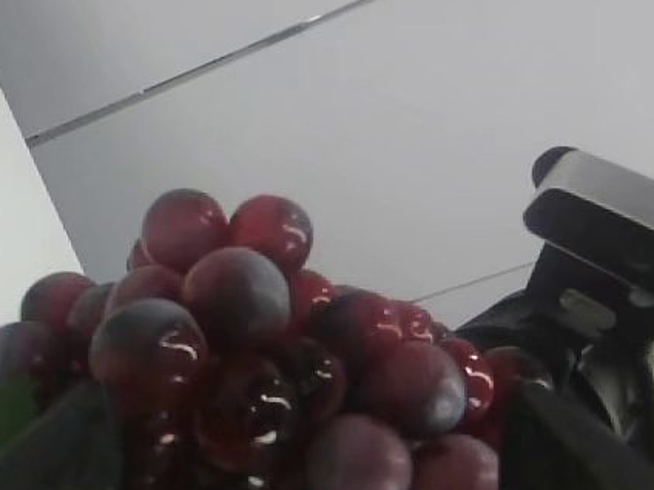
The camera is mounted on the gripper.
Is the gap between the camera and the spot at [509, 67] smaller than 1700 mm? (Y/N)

Y.

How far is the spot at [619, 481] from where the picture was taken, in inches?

3.5

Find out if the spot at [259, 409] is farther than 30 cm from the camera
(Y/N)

N.

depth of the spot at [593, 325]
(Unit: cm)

25.4

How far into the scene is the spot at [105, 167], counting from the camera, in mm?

841

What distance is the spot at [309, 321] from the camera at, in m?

0.158

